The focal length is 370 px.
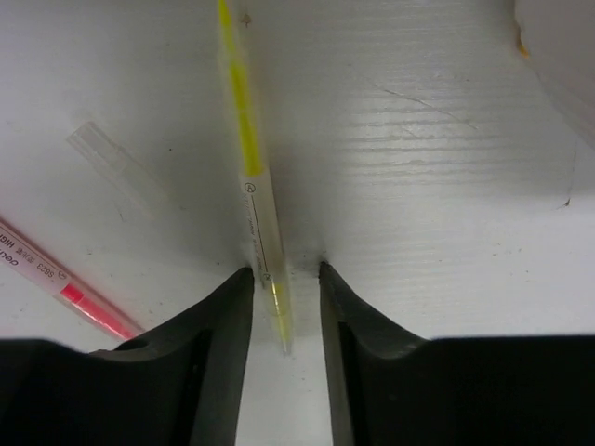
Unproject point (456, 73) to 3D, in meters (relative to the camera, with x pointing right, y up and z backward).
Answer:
(0.044, 0.043, -0.102)

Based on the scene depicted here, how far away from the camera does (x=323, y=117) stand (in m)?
0.109

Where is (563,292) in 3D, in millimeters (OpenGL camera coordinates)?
(119, -30, -164)

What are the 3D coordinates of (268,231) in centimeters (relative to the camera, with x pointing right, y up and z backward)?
(-1.1, -0.2, -13.2)

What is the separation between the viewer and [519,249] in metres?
0.146

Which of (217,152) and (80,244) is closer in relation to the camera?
(217,152)

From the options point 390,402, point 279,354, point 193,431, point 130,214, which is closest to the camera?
point 390,402

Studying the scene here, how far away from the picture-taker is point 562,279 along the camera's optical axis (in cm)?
15.8

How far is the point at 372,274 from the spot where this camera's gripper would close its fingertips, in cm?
3.6

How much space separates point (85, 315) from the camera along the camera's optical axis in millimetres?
159

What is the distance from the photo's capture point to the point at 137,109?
0.106 m

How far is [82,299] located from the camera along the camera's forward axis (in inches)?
5.96

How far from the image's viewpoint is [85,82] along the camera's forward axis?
0.101 m

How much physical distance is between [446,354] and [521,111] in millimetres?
105

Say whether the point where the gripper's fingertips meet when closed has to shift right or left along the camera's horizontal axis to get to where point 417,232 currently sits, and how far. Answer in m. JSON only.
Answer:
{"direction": "right", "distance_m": 0.050}

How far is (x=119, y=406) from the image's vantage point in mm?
45

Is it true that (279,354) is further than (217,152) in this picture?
Yes

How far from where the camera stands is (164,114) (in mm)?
107

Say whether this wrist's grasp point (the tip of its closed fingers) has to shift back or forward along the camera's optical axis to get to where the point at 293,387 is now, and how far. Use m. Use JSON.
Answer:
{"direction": "forward", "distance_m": 0.062}

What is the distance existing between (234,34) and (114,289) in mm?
115

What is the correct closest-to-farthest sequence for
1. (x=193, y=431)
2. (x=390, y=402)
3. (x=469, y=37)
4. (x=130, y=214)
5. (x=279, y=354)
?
(x=390, y=402)
(x=193, y=431)
(x=469, y=37)
(x=130, y=214)
(x=279, y=354)

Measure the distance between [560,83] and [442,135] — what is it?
3.2 cm

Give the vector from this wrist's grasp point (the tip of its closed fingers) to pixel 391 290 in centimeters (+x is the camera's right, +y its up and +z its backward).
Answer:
(4.5, -0.9, -1.0)

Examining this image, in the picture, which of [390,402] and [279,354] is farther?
[279,354]

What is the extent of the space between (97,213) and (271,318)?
0.085 m

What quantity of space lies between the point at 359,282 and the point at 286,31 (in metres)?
0.101
